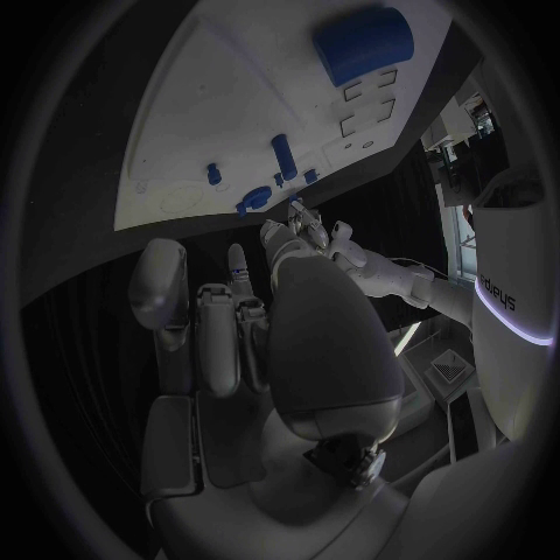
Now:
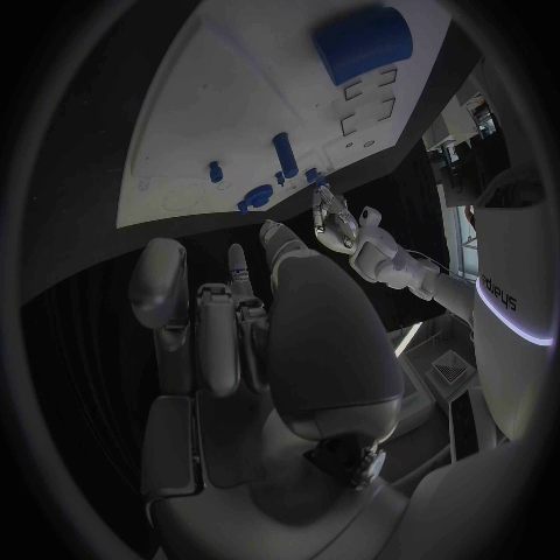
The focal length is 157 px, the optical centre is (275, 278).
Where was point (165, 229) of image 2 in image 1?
[163, 231]
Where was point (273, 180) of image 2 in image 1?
[272, 181]
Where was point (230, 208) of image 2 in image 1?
[229, 209]
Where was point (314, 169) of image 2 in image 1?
[313, 171]
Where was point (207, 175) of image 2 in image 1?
[205, 177]
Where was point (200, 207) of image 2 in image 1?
[198, 209]
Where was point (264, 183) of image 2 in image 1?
[263, 185]
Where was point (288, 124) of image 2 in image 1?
[287, 125]
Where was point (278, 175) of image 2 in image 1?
[276, 177]
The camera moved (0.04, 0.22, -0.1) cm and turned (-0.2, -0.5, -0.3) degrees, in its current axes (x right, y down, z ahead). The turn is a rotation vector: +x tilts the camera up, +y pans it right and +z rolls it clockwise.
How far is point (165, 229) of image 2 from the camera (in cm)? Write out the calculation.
Same point in image 1: (163, 231)
Lens distortion: too large to triangulate
Depth by eye ≈ 25.2 cm
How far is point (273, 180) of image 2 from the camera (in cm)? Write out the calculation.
Same point in image 1: (272, 181)
Lens distortion: too large to triangulate
Depth by eye ≈ 28.0 cm
